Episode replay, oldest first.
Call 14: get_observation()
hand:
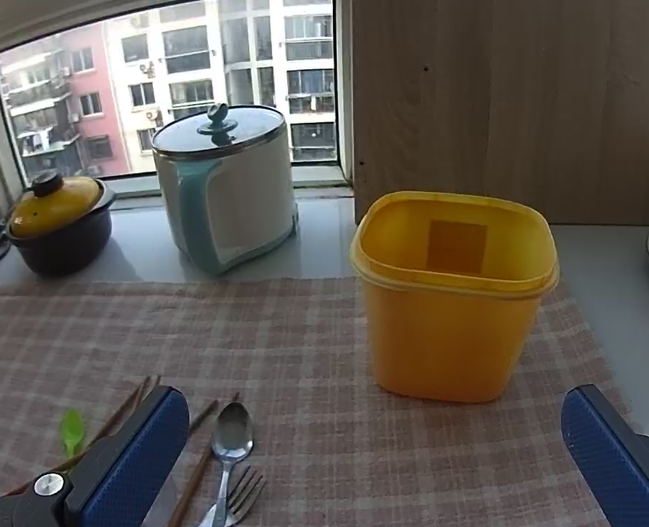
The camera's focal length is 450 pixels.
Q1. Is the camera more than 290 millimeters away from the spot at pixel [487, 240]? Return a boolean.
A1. True

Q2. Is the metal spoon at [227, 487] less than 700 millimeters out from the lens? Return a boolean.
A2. True

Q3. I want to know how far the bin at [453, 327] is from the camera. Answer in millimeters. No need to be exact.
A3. 291 millimeters

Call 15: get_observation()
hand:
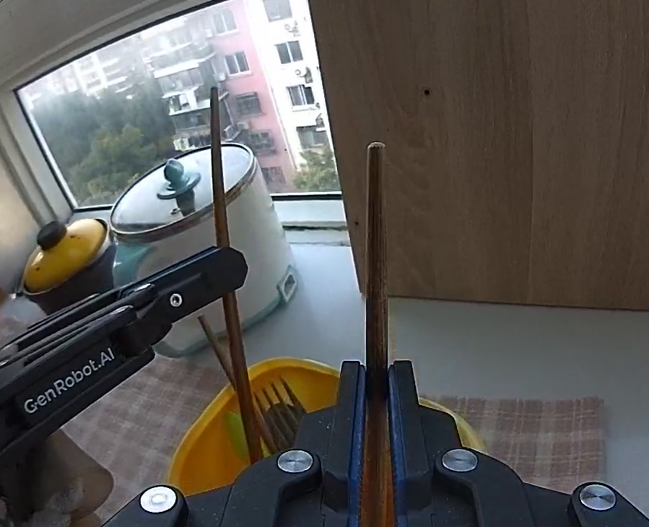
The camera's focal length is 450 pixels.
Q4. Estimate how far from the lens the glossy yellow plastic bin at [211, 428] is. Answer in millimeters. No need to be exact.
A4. 226 millimeters

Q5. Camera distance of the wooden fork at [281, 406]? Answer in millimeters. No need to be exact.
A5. 240 millimeters

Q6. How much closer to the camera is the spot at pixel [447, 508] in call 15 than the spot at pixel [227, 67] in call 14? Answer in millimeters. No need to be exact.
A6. 556 millimeters

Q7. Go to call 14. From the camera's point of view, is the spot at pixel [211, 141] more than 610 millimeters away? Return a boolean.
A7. False

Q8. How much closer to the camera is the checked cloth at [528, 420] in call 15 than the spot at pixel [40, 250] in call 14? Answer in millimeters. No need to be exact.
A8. 193 millimeters

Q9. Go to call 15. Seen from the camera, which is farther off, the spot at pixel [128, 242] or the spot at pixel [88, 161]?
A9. The spot at pixel [88, 161]

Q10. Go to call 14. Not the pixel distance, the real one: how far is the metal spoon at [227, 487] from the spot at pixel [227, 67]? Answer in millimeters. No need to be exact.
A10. 571 millimeters

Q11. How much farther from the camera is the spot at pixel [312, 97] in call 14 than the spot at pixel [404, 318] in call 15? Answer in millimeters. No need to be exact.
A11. 217 millimeters

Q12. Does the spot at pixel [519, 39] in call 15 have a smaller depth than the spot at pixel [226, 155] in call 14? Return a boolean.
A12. True

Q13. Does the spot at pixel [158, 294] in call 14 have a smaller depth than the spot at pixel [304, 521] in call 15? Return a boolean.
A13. False

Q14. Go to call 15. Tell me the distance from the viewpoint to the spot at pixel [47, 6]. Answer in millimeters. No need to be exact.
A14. 438 millimeters

